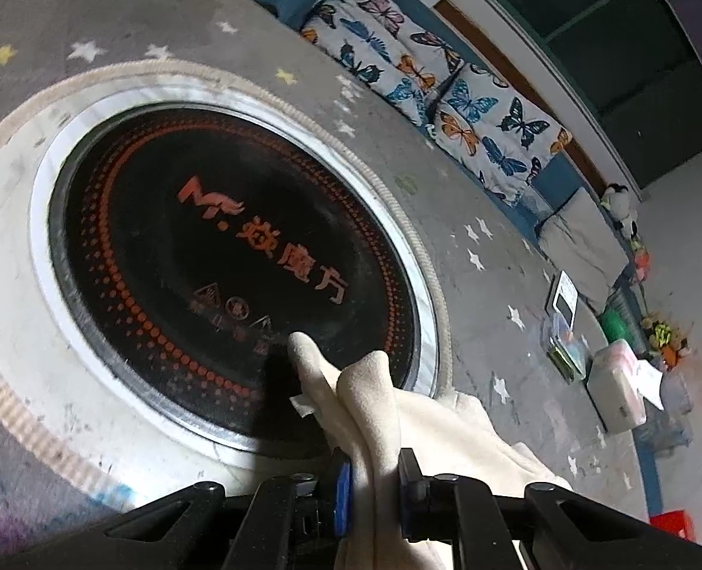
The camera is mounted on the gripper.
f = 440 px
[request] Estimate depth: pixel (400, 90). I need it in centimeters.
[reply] Seen from the camera, pixel (400, 90) lies at a depth of 157.7 centimeters.
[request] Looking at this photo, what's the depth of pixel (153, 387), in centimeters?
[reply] The camera is separated from pixel (153, 387) by 15.2 centimeters.
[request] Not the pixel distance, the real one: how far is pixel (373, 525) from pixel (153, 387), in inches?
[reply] Measured point to point, pixel (373, 525) and pixel (153, 387) are 3.8 inches apart.
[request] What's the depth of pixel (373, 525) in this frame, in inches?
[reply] Pixel (373, 525) appears at a camera distance of 5.0 inches.
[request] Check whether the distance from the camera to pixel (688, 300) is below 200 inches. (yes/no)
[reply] Yes.
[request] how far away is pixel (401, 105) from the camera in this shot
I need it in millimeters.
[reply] From where the picture was taken, pixel (401, 105) is about 1577 millimeters away.
